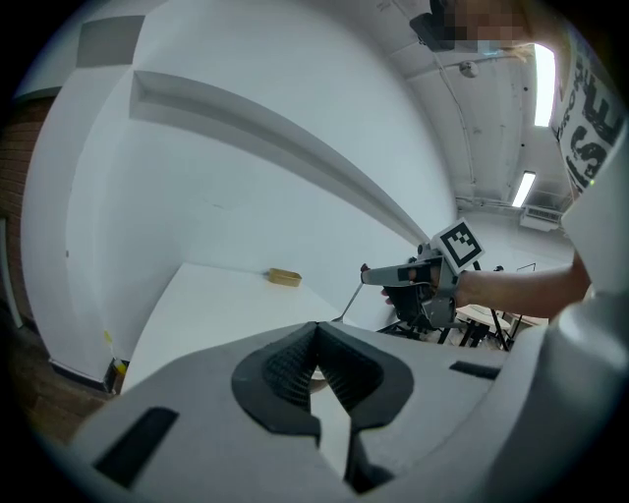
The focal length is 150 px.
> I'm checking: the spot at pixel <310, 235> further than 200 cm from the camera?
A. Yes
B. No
B
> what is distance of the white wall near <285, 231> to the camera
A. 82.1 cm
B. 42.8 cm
A
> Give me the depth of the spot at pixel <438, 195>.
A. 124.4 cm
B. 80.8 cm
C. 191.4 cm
C
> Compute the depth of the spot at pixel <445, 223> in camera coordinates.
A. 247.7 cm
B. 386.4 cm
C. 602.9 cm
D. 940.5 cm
A
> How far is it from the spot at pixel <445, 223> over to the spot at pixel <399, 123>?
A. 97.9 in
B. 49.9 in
A
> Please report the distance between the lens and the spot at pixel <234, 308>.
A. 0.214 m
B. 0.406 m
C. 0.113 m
B
